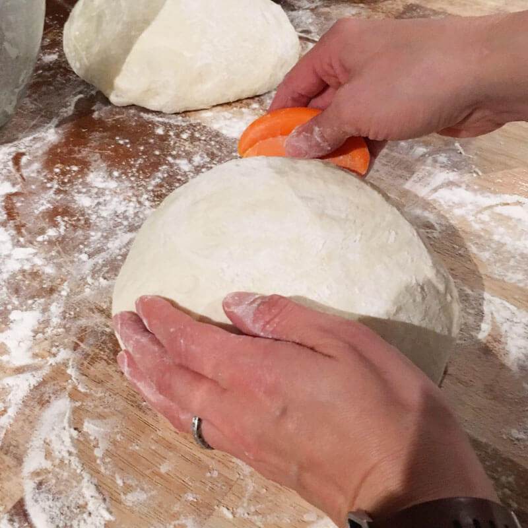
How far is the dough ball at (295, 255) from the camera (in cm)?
46.7
